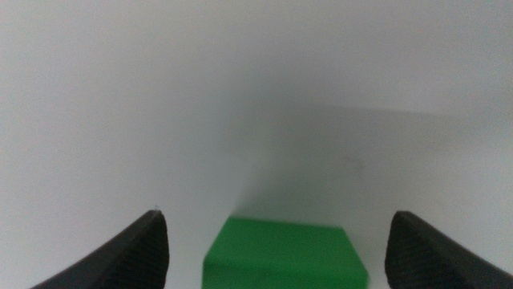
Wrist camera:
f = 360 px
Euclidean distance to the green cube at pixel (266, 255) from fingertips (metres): 0.013
